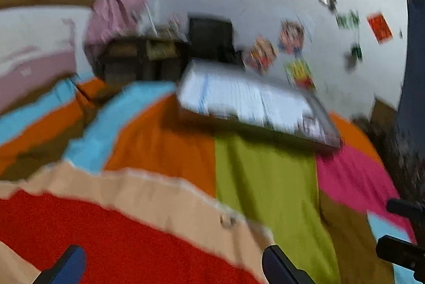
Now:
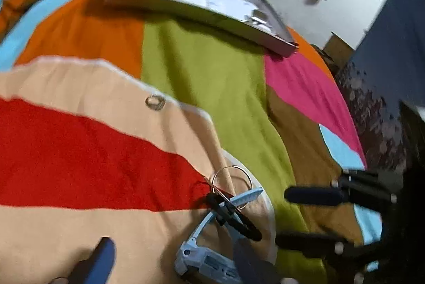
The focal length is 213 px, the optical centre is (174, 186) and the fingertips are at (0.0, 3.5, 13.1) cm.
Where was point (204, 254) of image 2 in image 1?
out of view
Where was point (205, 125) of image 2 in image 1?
[267, 241]
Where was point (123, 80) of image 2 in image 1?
[202, 202]
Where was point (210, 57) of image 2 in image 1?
[271, 173]
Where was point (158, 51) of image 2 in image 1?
[228, 171]
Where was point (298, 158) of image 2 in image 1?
[345, 254]
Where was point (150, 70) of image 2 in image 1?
[222, 189]
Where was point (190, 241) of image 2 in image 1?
out of view
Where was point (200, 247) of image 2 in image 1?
out of view
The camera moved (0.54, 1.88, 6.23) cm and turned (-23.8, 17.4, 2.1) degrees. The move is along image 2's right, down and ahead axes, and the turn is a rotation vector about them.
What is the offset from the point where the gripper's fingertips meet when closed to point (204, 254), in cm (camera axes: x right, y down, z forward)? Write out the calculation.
Same point in image 1: out of view, so can't triangulate
Depth by eye ≈ 12.9 cm
Right of the camera ≈ 1.9 cm
Down from the camera ≈ 4.3 cm
From the fingertips = (right, down, depth) - fingertips = (1.9, 4.3, 12.9) - (0.0, 3.5, 13.1) = (1.9, 0.8, -0.2) cm
Between the fingers? yes
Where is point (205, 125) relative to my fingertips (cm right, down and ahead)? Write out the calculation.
Same point in image 1: (267, 241)
Lens distortion: too large to triangulate
Depth by eye ≈ 21.8 cm
Right of the camera ≈ 3.3 cm
Down from the camera ≈ -6.5 cm
From the fingertips = (right, down, depth) - fingertips = (3.3, -6.5, 21.8) - (0.0, 3.5, 13.1) = (3.3, -10.0, 8.7) cm
Between the fingers? no
